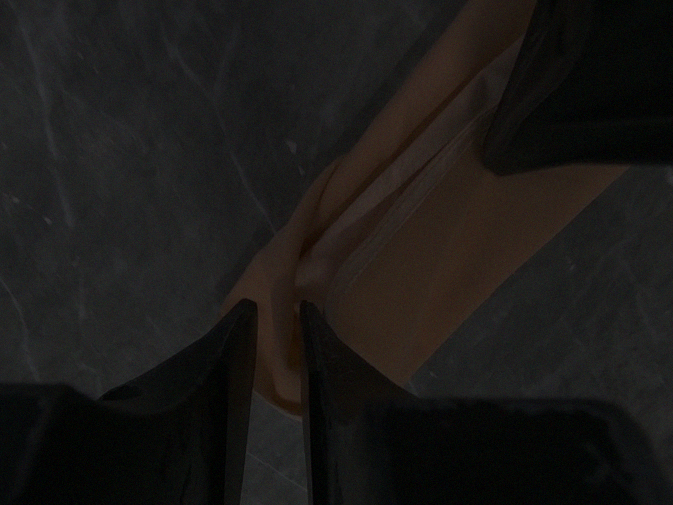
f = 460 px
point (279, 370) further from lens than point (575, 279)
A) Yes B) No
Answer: B
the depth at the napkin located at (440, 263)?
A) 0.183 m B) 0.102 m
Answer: A
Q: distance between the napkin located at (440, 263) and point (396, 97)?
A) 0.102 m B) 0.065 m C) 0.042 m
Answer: B
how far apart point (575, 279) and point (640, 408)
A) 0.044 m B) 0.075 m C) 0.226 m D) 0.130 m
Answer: B
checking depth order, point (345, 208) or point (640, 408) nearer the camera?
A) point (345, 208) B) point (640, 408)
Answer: A
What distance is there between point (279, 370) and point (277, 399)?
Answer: 0.014 m
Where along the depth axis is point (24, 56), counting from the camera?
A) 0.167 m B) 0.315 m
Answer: A
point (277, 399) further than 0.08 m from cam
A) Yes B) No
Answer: A
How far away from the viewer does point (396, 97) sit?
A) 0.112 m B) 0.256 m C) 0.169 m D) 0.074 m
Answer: C
